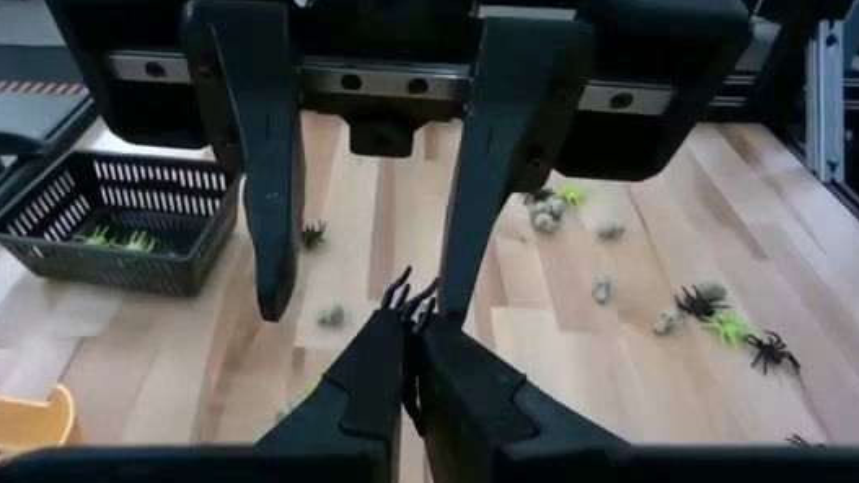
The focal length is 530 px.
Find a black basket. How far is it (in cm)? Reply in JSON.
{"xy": [163, 199], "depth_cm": 43.7}
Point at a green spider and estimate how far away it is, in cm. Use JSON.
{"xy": [732, 328], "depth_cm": 34.8}
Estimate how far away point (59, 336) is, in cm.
35.3
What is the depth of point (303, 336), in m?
0.351
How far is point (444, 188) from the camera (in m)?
0.476
